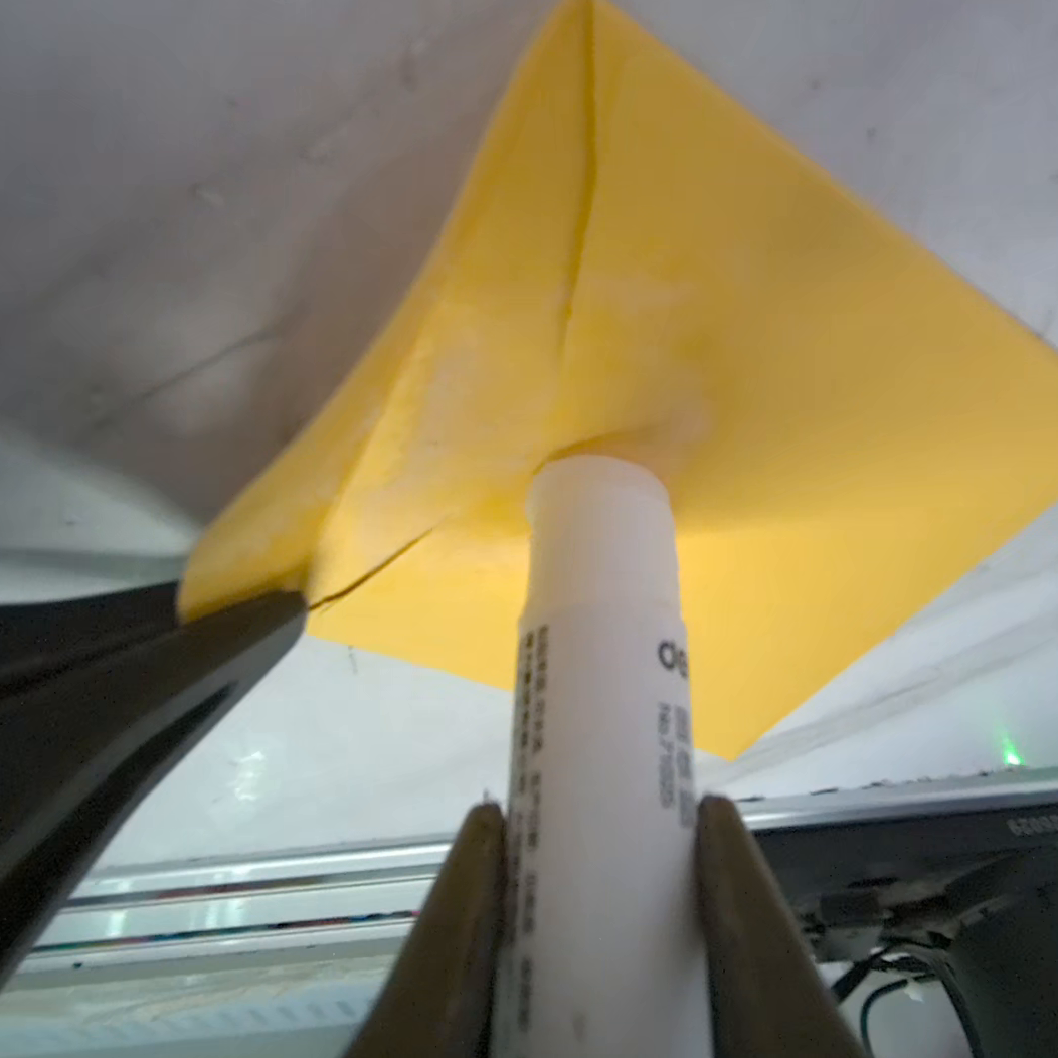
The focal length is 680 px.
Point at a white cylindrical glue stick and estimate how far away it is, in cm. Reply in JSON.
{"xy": [601, 958], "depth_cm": 6.9}
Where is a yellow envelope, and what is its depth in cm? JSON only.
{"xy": [662, 305], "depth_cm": 9.5}
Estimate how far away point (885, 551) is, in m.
0.127
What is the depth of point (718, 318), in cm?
9.7
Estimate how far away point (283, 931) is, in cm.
22.0
